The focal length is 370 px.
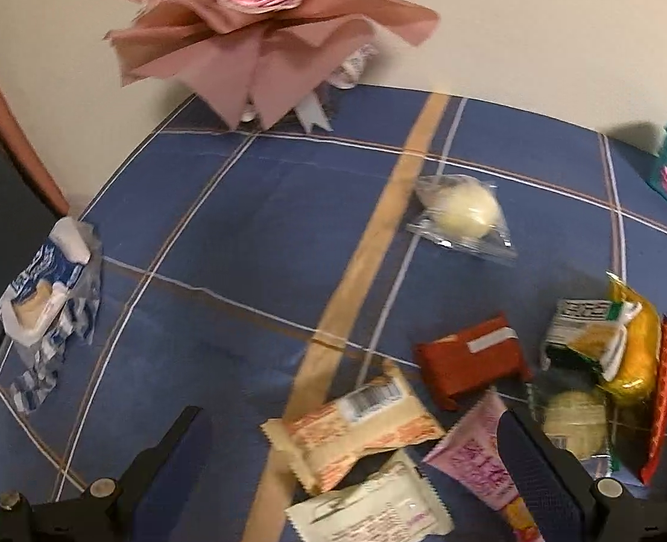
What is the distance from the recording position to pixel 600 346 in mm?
187

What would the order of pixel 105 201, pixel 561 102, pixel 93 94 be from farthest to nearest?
pixel 93 94, pixel 105 201, pixel 561 102

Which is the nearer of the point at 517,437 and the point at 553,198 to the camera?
the point at 517,437

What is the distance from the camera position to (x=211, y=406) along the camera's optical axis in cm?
25.9

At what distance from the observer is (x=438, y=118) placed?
1.373ft

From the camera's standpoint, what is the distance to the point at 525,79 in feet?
1.264

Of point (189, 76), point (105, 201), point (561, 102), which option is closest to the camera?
point (189, 76)

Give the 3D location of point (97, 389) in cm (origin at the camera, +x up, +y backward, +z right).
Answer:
(-10.3, -28.1, -22.2)

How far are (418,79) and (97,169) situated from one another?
951 millimetres

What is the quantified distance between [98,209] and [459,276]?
0.458m

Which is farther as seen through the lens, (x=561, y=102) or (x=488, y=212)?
(x=561, y=102)

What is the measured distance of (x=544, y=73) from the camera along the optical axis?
1.202 feet

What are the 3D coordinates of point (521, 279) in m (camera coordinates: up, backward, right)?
(-0.005, -0.280, 0.156)

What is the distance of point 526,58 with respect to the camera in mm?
363

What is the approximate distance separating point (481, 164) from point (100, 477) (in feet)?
1.559

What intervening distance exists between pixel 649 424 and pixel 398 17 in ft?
1.371

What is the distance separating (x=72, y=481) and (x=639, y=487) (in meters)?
0.472

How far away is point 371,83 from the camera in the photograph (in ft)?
1.595

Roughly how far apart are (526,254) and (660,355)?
5.76 inches

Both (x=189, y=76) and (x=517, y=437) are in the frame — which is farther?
(x=189, y=76)

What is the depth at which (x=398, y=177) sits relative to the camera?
36.5 centimetres

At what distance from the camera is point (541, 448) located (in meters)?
0.075

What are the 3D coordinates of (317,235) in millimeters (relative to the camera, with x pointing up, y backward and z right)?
(32, -337, -15)
